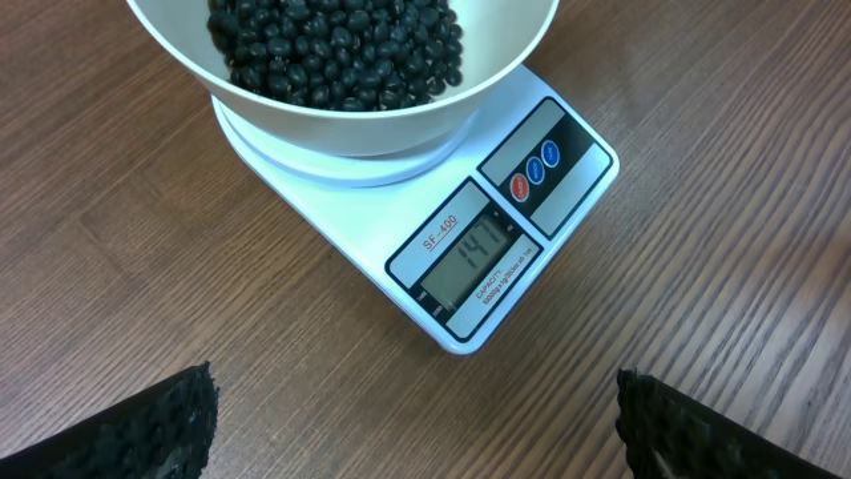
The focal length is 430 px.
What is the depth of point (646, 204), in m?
0.266
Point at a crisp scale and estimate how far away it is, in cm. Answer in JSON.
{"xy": [454, 214], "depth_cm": 22.3}
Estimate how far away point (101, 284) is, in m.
0.213
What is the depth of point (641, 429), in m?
0.090
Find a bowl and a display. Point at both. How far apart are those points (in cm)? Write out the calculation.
Bowl: pixel (503, 24), depth ≈ 20.5 cm
Display: pixel (468, 261), depth ≈ 22.0 cm
Gap in the image plane ≈ 11.5 cm
Depth gap = 22.0 − 20.5 = 1.5 cm
Total distance = √(gap in the image plane² + depth gap²) = √(11.5² + 1.5²) = 11.6 cm
